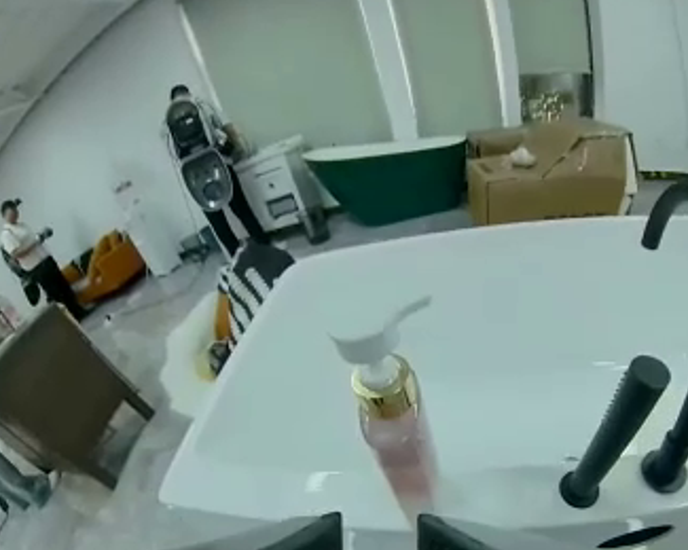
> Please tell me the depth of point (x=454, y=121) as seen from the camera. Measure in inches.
104.0 inches
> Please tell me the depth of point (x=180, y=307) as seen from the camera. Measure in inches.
98.1 inches
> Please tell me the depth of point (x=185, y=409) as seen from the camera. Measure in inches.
41.5 inches
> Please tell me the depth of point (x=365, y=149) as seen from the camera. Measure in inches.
104.5 inches
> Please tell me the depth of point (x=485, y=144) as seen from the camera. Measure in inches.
80.3 inches
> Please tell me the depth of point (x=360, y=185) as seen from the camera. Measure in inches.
93.0 inches
